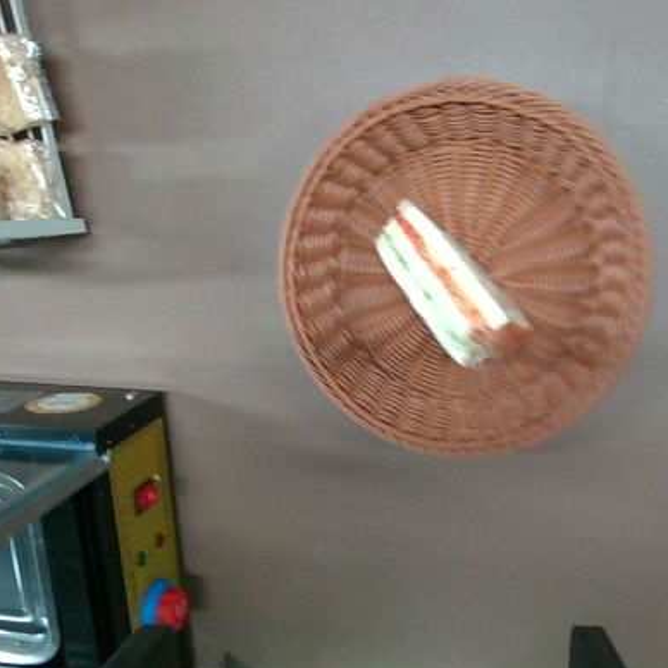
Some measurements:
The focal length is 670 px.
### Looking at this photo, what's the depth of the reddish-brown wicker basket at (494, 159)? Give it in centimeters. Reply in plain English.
In camera coordinates, the reddish-brown wicker basket at (494, 159) has a depth of 53 cm.

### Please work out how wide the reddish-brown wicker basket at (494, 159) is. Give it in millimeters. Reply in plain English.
The estimated width of the reddish-brown wicker basket at (494, 159) is 286 mm.

